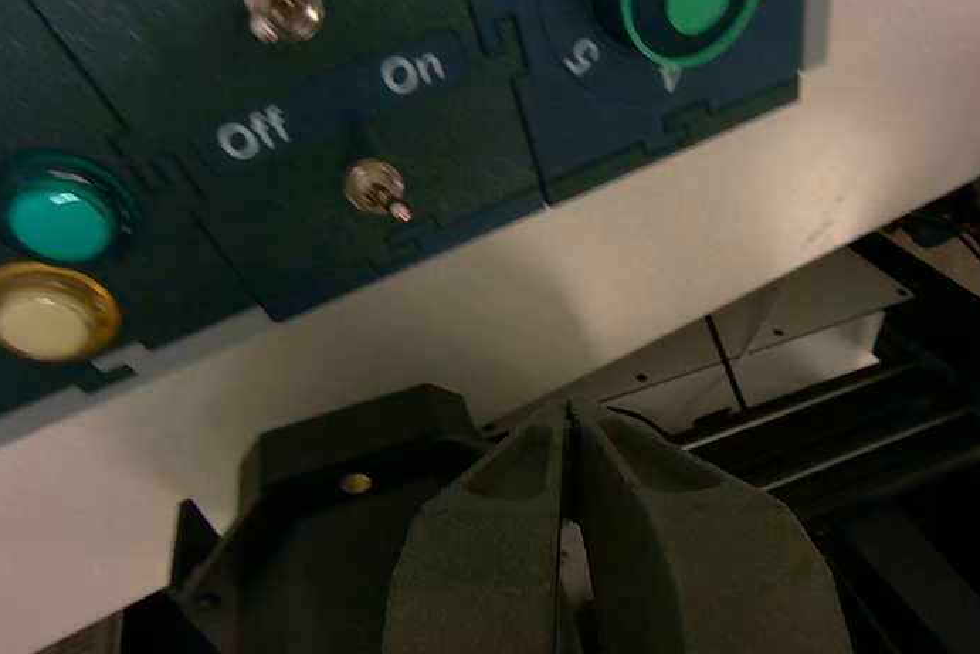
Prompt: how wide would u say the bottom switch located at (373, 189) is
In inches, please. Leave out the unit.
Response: 0.7

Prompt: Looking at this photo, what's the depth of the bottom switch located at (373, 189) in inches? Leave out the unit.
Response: 7.3

